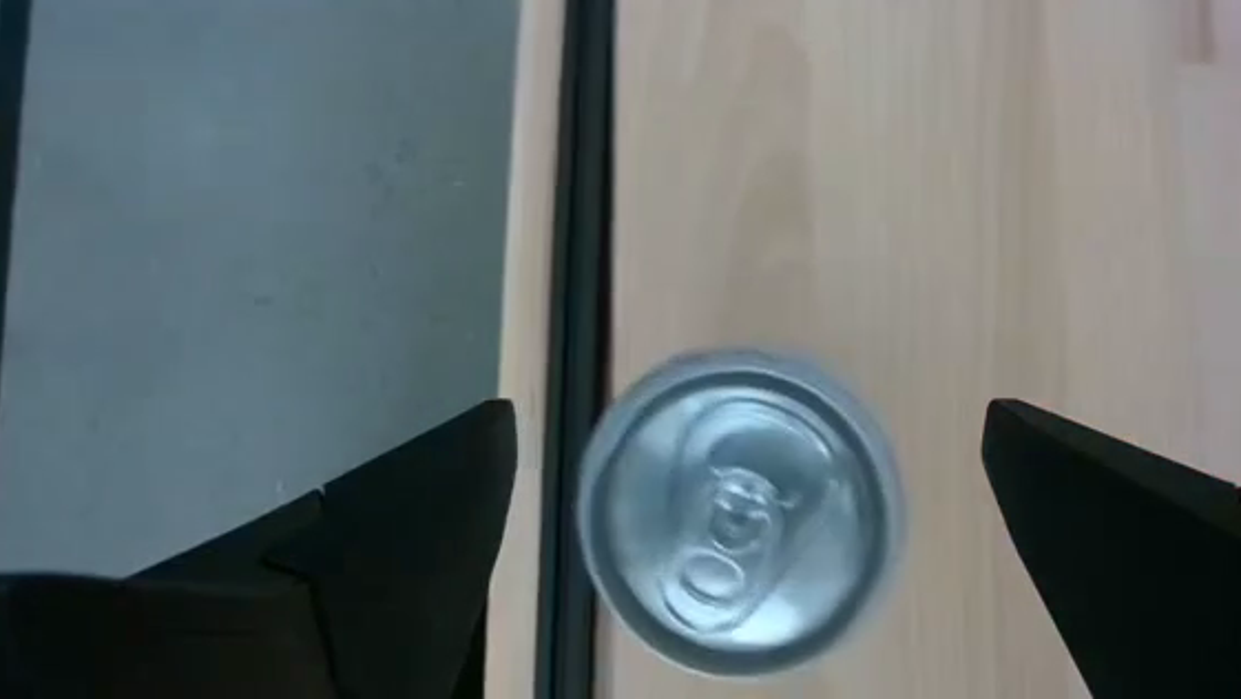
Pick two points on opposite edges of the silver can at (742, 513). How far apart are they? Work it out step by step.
True size ≈ 5.8 cm
Endpoints: (624, 395), (853, 624)
Apparent size = √((853 − 624)² + (624 − 395)²) = 324 px
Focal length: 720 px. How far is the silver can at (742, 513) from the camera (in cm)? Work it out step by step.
Distance from the camera = focal length × true size / apparent size = 720 × 5.8 / 324 = 12.9 cm
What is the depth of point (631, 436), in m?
0.130
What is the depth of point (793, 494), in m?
0.125
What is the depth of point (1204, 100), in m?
0.283
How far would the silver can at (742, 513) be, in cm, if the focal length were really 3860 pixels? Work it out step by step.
Distance from the camera = focal length × true size / apparent size = 3860 × 5.8 / 324 = 69.1 cm
